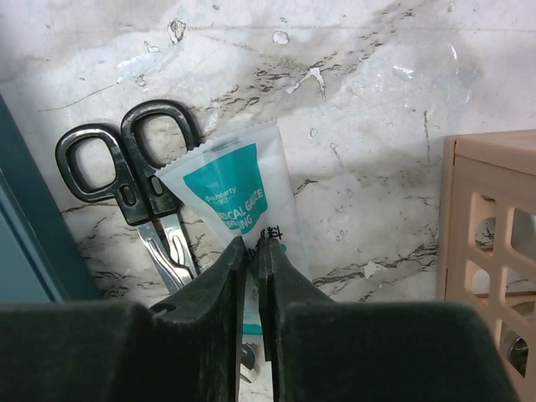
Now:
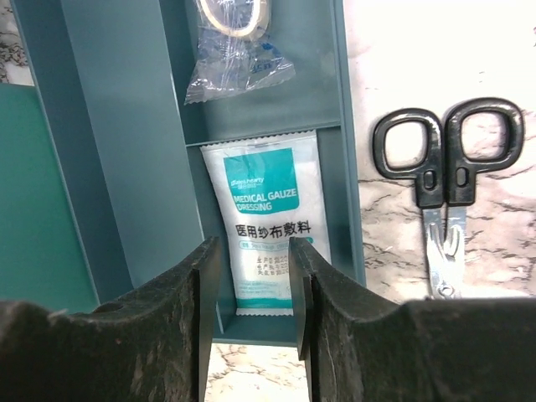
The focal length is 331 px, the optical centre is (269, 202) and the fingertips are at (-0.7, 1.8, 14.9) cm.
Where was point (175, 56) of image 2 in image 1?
out of view
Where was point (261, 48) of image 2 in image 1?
out of view
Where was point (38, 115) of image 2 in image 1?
out of view
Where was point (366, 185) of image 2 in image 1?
[79, 212]
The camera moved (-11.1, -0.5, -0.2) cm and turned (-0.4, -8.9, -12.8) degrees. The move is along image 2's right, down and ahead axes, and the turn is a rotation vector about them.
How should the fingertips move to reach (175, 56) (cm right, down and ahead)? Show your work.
Same point in image 1: out of view, so can't triangulate
Depth by eye: about 15.6 cm
Right of the camera = (x - centre x) * depth / focal length = (175 - 269) * 15.6 / 331 = -4.4 cm
Down from the camera = (y - centre y) * depth / focal length = (56 - 202) * 15.6 / 331 = -6.9 cm
From the fingertips = (right, down, depth) - fingertips = (-4.4, -6.9, 15.6) - (-0.7, 1.8, 14.9) = (-3.7, -8.7, 0.7) cm
Between the fingers? no
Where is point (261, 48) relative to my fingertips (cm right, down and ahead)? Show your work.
Same point in image 1: out of view, so can't triangulate
Depth by eye: about 13.8 cm
Right of the camera = (x - centre x) * depth / focal length = (261 - 269) * 13.8 / 331 = -0.3 cm
Down from the camera = (y - centre y) * depth / focal length = (48 - 202) * 13.8 / 331 = -6.4 cm
From the fingertips = (right, down, depth) - fingertips = (-0.3, -6.4, 13.8) - (-0.7, 1.8, 14.9) = (0.4, -8.2, -1.1) cm
Between the fingers? no
